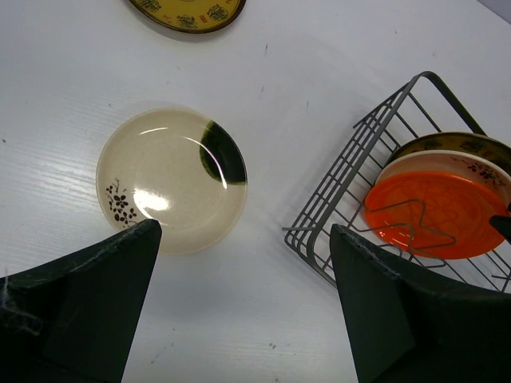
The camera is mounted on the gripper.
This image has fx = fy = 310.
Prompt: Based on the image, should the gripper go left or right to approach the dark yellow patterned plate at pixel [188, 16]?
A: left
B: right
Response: A

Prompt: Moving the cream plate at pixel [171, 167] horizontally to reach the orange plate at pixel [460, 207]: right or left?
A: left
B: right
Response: B

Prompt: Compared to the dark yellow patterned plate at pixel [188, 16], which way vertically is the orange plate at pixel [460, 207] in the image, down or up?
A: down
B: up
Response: A

